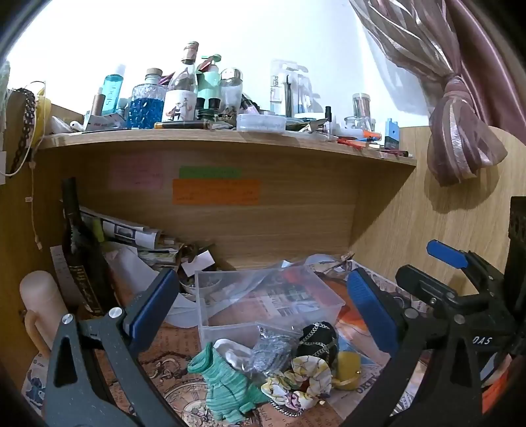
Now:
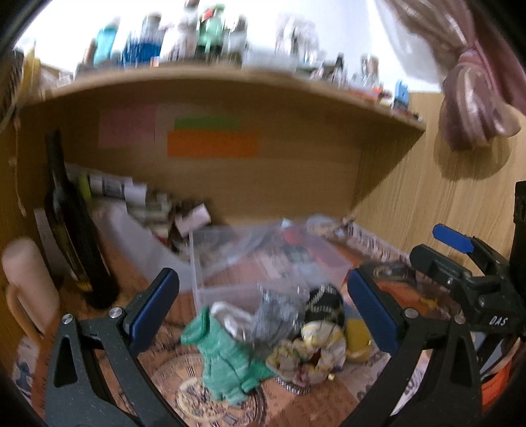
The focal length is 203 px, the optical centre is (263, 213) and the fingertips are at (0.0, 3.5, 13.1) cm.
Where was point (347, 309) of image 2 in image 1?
[341, 342]
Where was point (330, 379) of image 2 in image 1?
[321, 404]
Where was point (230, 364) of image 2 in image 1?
[229, 390]
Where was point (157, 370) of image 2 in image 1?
[166, 394]
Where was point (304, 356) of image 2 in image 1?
[294, 384]
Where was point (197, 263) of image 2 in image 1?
[202, 302]
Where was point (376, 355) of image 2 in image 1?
[366, 383]
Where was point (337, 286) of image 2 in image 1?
[332, 322]
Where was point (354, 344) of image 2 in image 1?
[344, 374]
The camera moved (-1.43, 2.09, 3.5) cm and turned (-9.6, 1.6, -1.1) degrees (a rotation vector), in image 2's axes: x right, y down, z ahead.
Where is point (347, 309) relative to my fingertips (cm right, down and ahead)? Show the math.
Same point in image 1: (341, 342)
Lens distortion: too large to triangulate
Estimated depth ≈ 30.2 cm
Right of the camera ≈ 14.6 cm
Down from the camera ≈ 16.9 cm
Offset = (right, down, depth) − fingertips = (14.6, 16.9, 30.2) − (0.0, 3.5, 13.1) = (14.6, 13.4, 17.1) cm
Is that point where the fingertips would close? no
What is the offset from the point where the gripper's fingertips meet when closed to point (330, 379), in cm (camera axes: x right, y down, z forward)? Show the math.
Same point in image 1: (321, 404)
Lens distortion: too large to triangulate
Estimated depth ≈ 17.9 cm
Right of the camera ≈ 8.5 cm
Down from the camera ≈ 21.0 cm
Offset = (right, down, depth) − fingertips = (8.5, 21.0, 17.9) − (0.0, 3.5, 13.1) = (8.5, 17.5, 4.8) cm
Is that point where the fingertips would close? no
